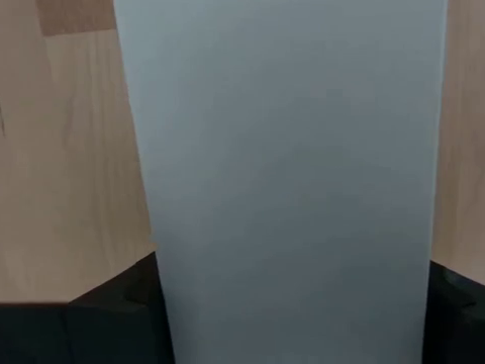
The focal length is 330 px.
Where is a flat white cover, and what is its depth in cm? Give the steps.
Position in the image: (281, 182)
Edges: (143, 181), (434, 181)
Apparent size = 434 - 143 = 291 px
Real size ≈ 5.4 cm
Distance = focal length · real size / apparent size = 330 · 5.4 / 291 = 6.1 cm
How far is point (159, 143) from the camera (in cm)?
6.1
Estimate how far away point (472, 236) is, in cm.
10.3
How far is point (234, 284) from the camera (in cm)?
6.6
